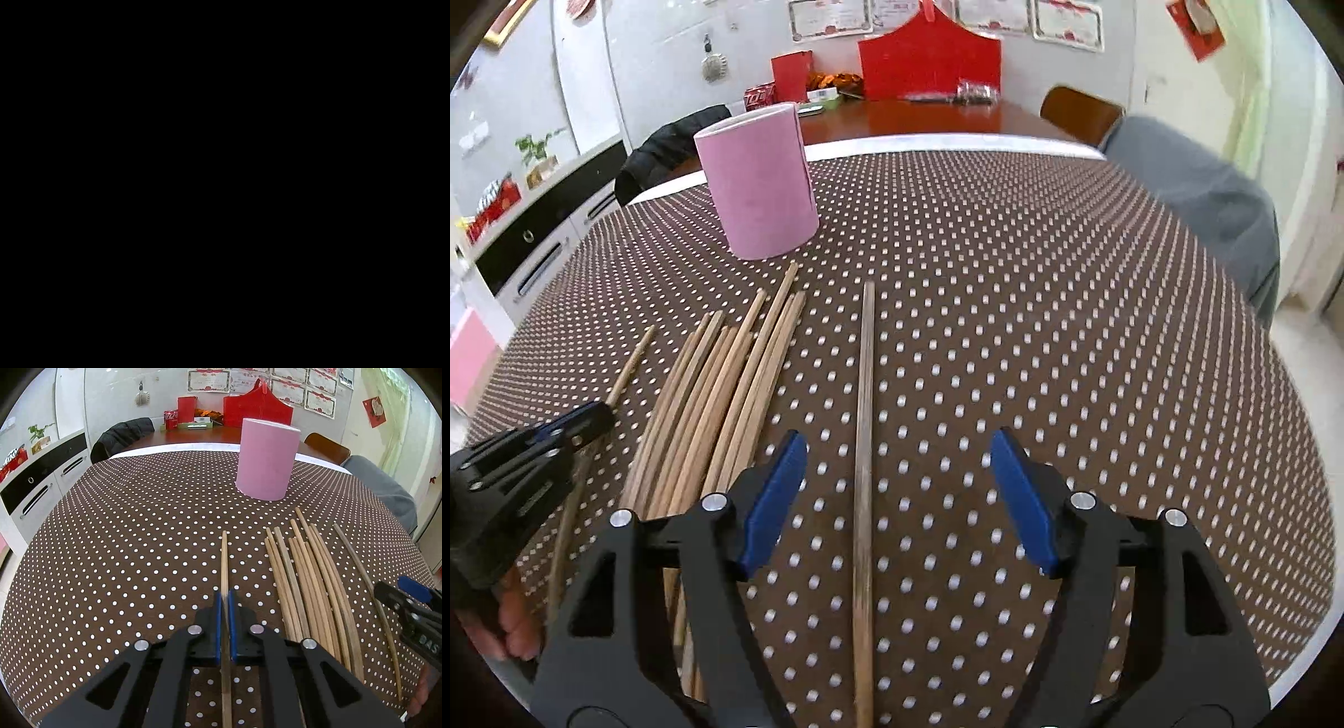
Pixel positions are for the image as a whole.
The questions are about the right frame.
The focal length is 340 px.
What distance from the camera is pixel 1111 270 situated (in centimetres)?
21.5

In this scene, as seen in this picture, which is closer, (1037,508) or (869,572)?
(1037,508)

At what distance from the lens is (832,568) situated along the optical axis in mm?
109

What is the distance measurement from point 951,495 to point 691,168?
0.704 m

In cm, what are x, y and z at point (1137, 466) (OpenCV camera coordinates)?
(10.9, 5.6, 12.3)

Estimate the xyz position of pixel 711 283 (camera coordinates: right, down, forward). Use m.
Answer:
(-0.144, -0.046, 0.236)

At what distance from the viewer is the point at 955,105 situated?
710mm

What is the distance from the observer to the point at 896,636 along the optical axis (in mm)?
90

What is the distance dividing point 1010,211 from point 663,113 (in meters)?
1.483

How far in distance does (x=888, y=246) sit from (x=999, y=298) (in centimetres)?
9.1

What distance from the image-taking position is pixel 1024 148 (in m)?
0.407

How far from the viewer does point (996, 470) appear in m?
0.106

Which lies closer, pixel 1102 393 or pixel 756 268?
pixel 1102 393

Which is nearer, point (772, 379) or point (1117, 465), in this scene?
point (1117, 465)

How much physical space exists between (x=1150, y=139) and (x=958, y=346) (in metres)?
0.596

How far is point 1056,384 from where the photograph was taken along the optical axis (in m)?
0.158

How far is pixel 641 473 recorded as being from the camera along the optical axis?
13.0 centimetres
